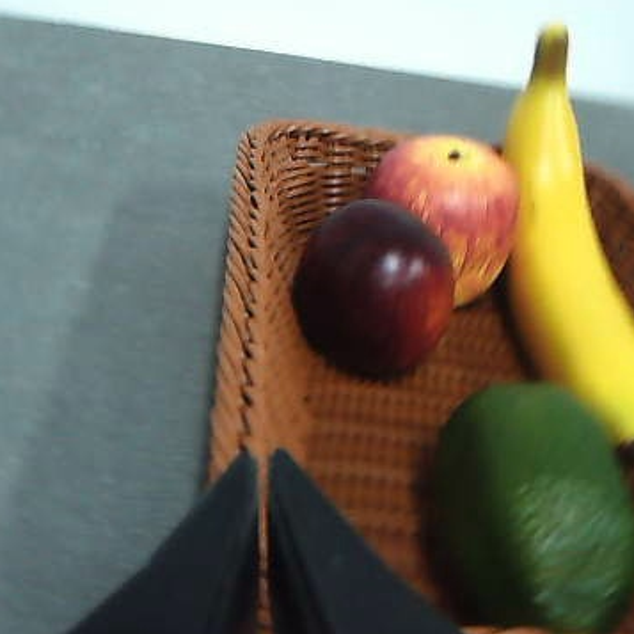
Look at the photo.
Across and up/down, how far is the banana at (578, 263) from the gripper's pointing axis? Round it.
To line the gripper up with the banana at (578, 263) in its own frame, it should move 13 cm to the right and 4 cm down.
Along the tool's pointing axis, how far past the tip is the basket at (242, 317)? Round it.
14 cm in the pointing direction.
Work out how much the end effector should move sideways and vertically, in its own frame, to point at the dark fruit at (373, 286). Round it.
It's 4 cm to the right and 4 cm down.
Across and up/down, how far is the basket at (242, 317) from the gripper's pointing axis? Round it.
Aligning the claw with the basket at (242, 317) in gripper coordinates takes 1 cm to the left and 3 cm down.
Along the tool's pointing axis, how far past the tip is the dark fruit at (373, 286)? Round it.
17 cm in the pointing direction.
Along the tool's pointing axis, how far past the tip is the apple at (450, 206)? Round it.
22 cm in the pointing direction.
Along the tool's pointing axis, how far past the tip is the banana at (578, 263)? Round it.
22 cm in the pointing direction.
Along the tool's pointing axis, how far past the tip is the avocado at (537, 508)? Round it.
8 cm in the pointing direction.
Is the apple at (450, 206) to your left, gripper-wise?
No.
